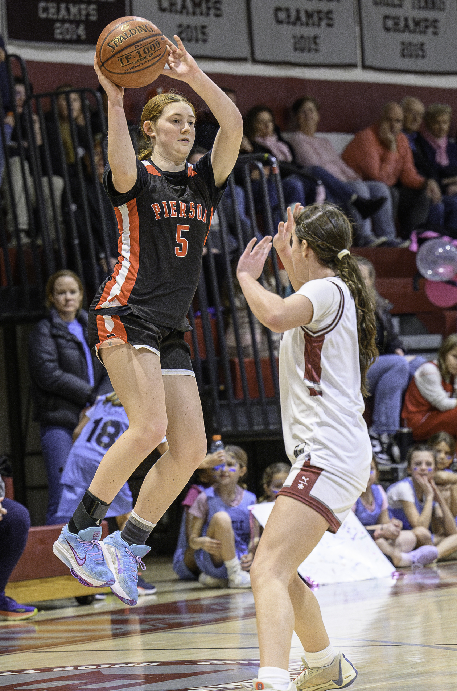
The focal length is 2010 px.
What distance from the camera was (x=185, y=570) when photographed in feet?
43.4

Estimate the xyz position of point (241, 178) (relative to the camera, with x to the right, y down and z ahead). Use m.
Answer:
(0.11, -1.43, 17.15)

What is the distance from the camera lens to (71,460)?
472 inches

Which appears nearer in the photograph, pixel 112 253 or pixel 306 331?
pixel 306 331

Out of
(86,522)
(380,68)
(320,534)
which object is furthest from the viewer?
(380,68)

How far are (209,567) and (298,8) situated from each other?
974 centimetres

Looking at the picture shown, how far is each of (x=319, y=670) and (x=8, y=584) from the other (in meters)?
5.80

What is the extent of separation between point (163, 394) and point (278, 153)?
1208 centimetres

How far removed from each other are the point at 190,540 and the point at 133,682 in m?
5.76

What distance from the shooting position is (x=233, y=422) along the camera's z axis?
1332 cm

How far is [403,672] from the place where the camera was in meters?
6.47

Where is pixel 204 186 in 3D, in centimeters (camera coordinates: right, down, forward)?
(-8, -56, 705)

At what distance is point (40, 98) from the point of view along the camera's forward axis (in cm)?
1392

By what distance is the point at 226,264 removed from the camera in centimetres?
1366

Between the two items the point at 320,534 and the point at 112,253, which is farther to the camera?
the point at 112,253

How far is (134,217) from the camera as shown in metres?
6.72

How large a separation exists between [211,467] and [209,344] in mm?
1080

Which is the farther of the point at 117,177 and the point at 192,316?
the point at 192,316

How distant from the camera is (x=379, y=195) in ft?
64.0

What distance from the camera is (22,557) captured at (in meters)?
11.7

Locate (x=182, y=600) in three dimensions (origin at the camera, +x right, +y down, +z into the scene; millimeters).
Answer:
(-258, 1444, 11366)

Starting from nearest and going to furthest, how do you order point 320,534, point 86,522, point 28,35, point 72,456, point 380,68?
point 320,534, point 86,522, point 72,456, point 28,35, point 380,68

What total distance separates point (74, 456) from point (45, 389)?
1056mm
